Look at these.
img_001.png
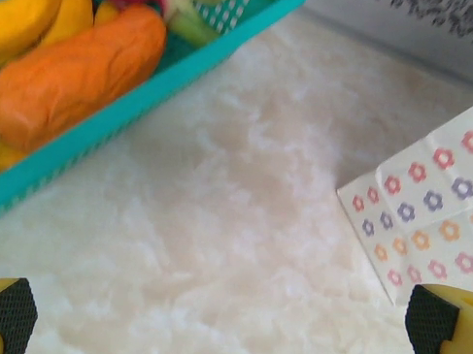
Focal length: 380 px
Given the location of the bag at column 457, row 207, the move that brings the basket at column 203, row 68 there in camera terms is 17.0 centimetres to the right, 9.1 centimetres down and 0.4 centimetres forward.
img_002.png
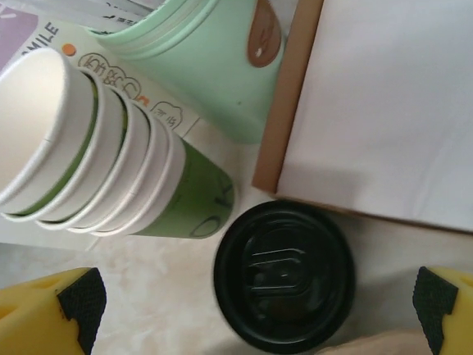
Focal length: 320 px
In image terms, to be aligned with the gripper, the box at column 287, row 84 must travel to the left.
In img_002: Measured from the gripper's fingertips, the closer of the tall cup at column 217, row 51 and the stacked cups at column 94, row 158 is the stacked cups.
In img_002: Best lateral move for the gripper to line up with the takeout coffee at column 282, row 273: right.
